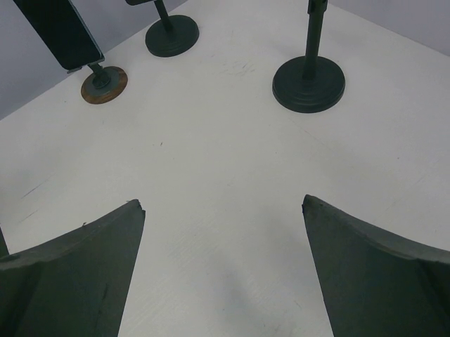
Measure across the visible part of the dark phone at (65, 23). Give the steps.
True size ~ 6.9 cm
Edges: (43, 40), (78, 15)
Size in pixels = sqrt((78 - 43)**2 + (40 - 15)**2) = 43 px
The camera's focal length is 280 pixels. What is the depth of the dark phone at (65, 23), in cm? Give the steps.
Distance from the camera = focal length * true size / size in pixels = 280 * 6.9 / 43 = 44.9 cm
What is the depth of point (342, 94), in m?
0.423
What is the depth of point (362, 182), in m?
0.356
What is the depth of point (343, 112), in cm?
41.1
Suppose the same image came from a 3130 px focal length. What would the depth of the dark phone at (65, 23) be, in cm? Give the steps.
Distance from the camera = focal length * true size / size in pixels = 3130 * 6.9 / 43 = 502.3 cm
